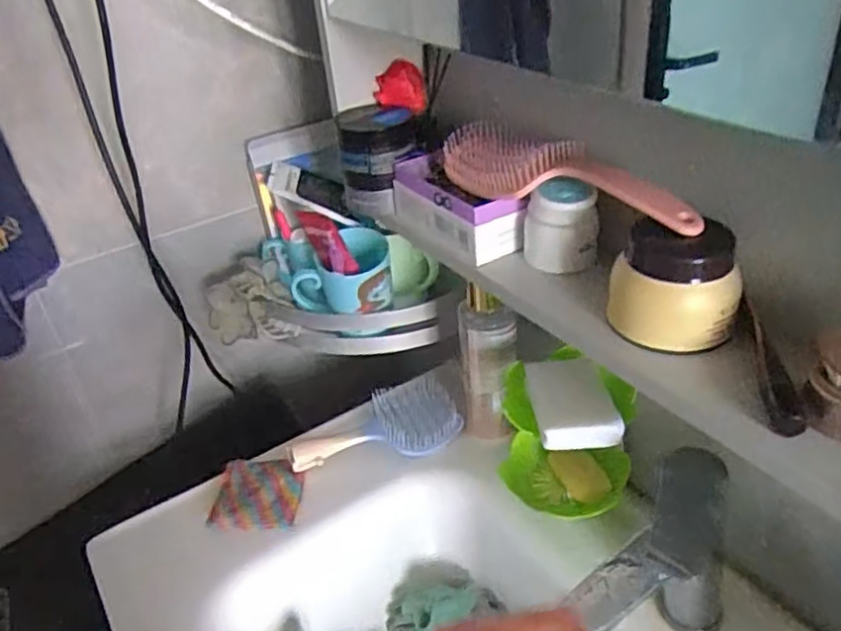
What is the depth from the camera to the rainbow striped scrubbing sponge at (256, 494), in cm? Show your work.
Opposite edges: (217, 494), (303, 494)
True span across the line of sight ≈ 8.7 cm
Span in the image = 303 − 217 = 86 px
Focal length ≈ 690 px
Distance from the camera = focal length × true span ÷ span in the image = 690 × 8.7 ÷ 86 = 69.8 cm
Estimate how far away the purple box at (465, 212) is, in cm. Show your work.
Opposite edges: (394, 174), (522, 245)
True span across the line of sight ≈ 12.3 cm
Span in the image = √((522 − 394)² + (245 − 174)²) = 146 px
Distance from the camera = focal length × true span ÷ span in the image = 690 × 12.3 ÷ 146 = 58.1 cm
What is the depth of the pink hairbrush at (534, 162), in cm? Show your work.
Opposite edges: (444, 159), (700, 215)
True span across the line of sight ≈ 19.2 cm
Span in the image = √((700 − 444)² + (215 − 159)²) = 262 px
Distance from the camera = focal length × true span ÷ span in the image = 690 × 19.2 ÷ 262 = 50.6 cm
